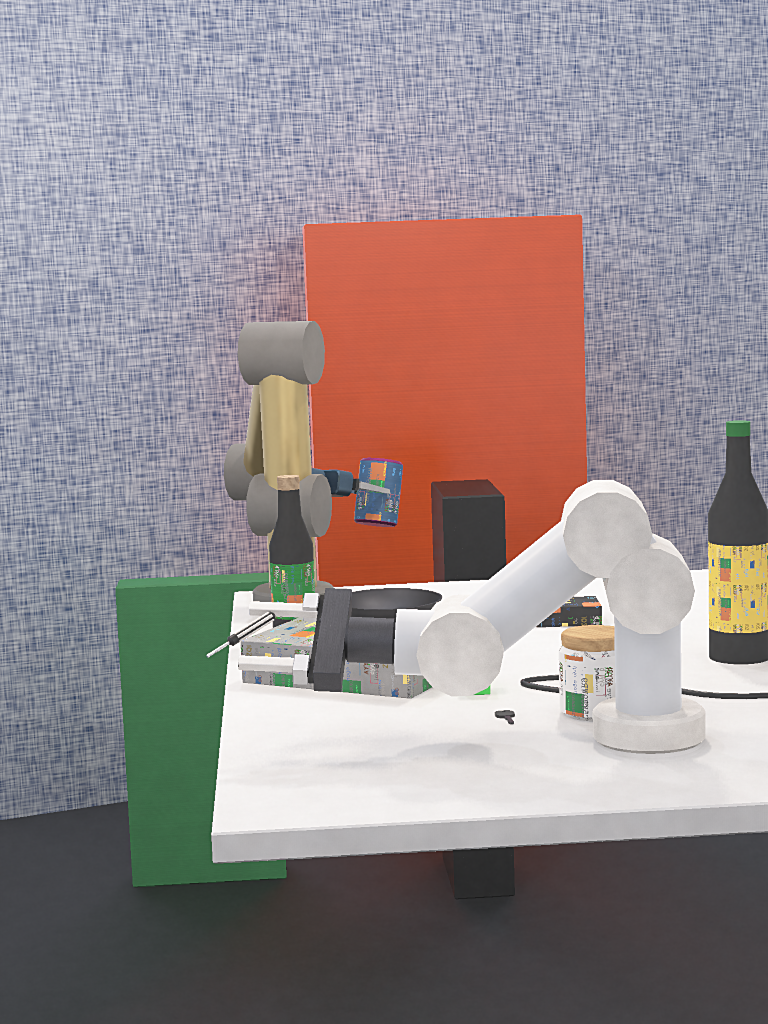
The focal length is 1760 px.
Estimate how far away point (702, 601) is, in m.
2.589
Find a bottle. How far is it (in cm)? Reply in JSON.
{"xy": [738, 559], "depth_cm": 217.8}
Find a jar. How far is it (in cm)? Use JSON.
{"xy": [586, 669], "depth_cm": 194.6}
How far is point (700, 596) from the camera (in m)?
2.626
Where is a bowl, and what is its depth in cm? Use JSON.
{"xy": [391, 601], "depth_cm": 259.5}
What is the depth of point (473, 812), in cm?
165.8
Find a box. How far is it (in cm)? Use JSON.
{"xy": [576, 613], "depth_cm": 244.9}
